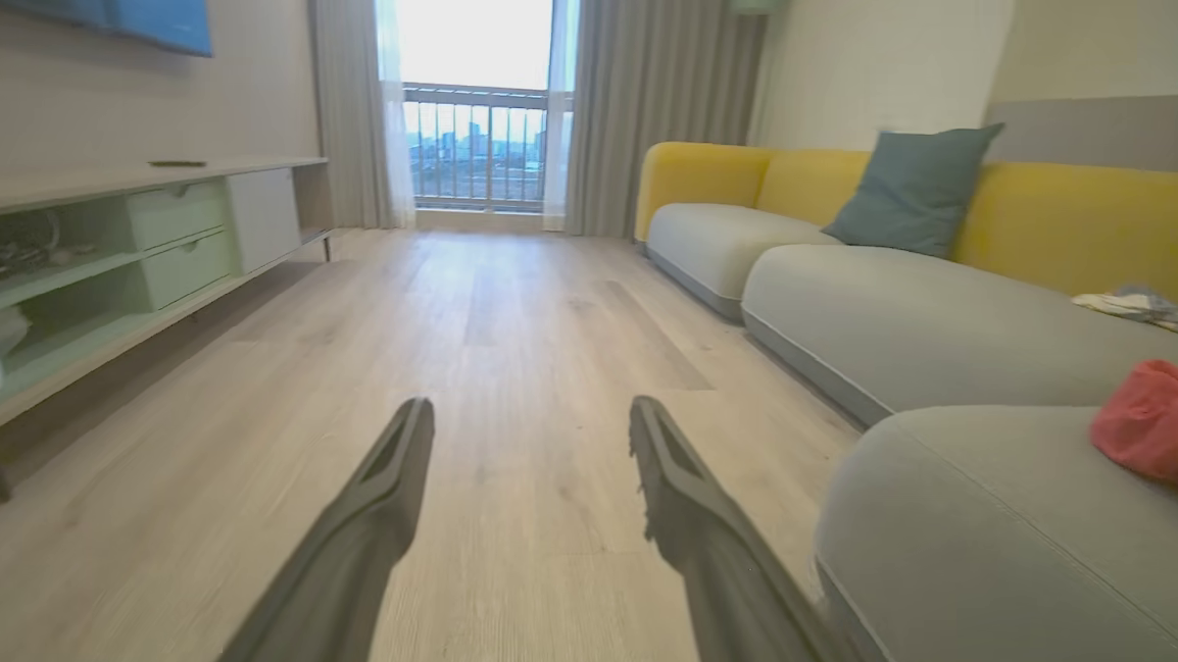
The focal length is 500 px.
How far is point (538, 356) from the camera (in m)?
1.558
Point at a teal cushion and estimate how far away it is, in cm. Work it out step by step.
Location: (904, 210)
Edges: (871, 159), (968, 203)
Apparent span = √((968 - 871)² + (203 - 159)²) = 107 px
Real span ≈ 36.9 cm
Distance from the camera = focal length · real span / apparent span = 500 · 36.9 / 107 = 172.4 cm
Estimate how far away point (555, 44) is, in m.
3.233
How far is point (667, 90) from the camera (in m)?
3.333
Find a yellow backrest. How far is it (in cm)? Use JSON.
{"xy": [1073, 227], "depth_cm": 121.0}
